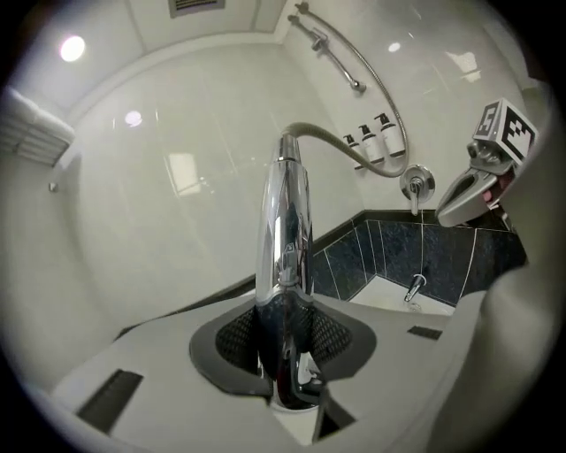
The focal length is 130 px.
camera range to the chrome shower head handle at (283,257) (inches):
2.7
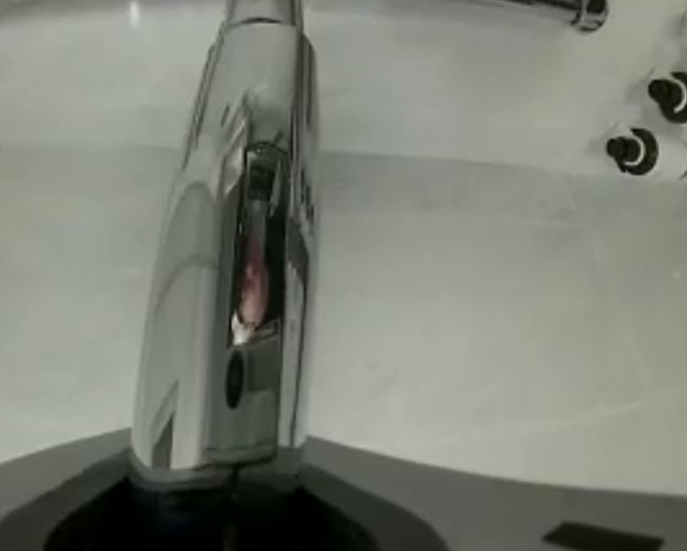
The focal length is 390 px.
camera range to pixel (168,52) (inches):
12.5
